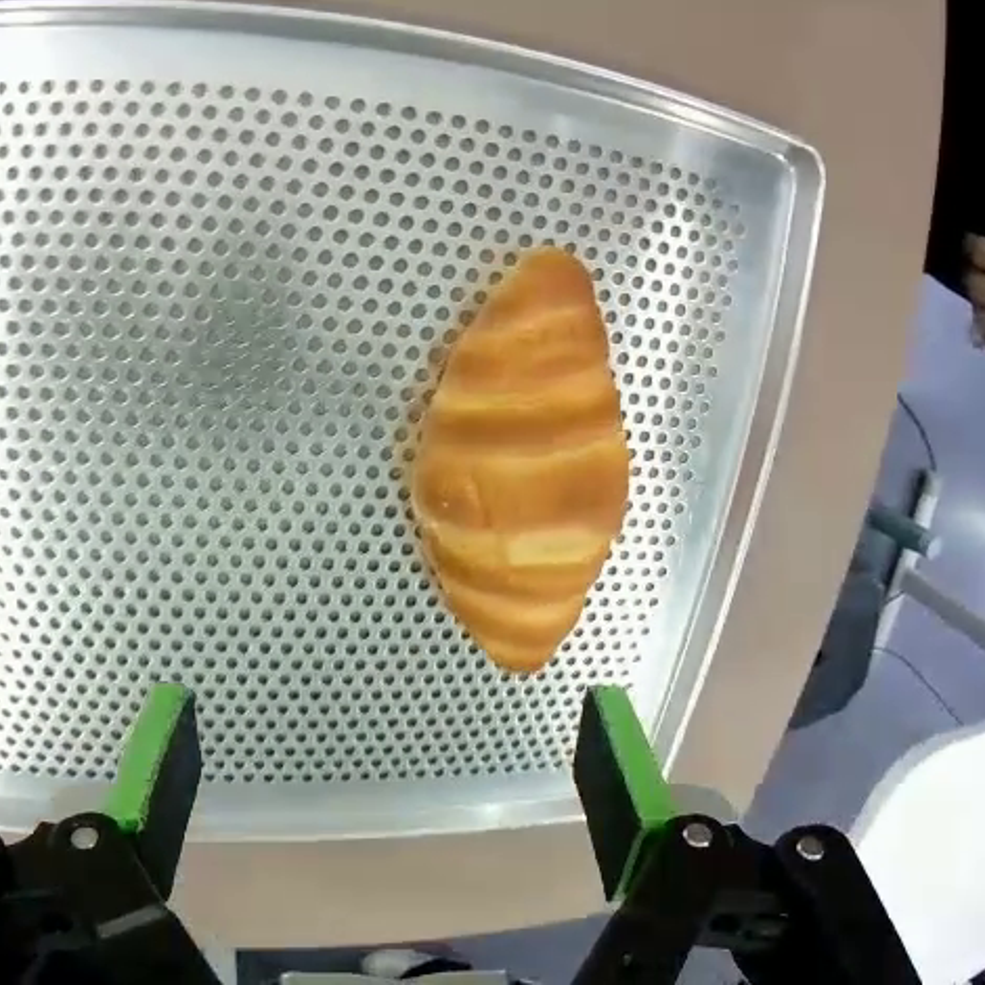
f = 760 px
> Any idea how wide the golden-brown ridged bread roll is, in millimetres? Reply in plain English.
I'd put it at 66 millimeters.
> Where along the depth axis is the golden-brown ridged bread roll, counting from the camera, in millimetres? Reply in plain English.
Roughly 220 millimeters from the viewpoint.
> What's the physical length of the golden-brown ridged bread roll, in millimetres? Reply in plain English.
Maybe 136 millimeters.
